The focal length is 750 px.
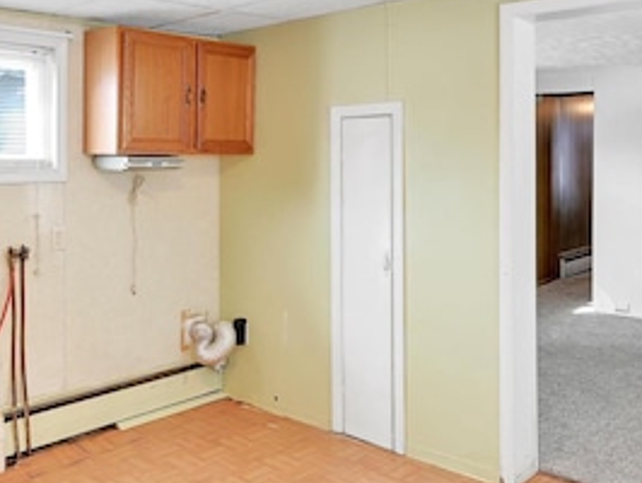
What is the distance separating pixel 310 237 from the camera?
4.40 meters

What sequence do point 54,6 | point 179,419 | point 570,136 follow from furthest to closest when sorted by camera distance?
point 570,136, point 179,419, point 54,6

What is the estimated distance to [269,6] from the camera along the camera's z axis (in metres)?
3.83

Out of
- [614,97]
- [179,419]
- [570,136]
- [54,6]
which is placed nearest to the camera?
[54,6]

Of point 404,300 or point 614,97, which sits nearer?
point 404,300

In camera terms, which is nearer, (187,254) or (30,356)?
(30,356)

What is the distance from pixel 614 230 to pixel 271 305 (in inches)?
168

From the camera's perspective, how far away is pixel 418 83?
3814 millimetres

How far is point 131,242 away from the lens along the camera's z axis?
440cm

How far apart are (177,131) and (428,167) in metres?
1.39

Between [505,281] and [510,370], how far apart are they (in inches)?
16.3

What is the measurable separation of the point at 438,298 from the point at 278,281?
1107mm

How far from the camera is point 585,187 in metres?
10.2

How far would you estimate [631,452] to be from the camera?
13.6ft

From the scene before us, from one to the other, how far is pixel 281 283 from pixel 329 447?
3.21 ft

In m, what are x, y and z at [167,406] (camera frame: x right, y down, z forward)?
(-0.94, 0.98, 4.64)

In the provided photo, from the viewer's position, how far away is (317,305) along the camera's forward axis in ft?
14.5

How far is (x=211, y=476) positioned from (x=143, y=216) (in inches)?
60.7

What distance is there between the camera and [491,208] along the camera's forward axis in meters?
3.62

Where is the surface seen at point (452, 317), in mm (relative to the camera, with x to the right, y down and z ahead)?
(634, 357, 3824)

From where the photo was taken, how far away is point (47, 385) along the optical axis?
4072 millimetres

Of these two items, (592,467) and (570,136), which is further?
(570,136)

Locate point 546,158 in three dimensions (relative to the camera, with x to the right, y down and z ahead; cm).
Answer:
(266, -102, 914)
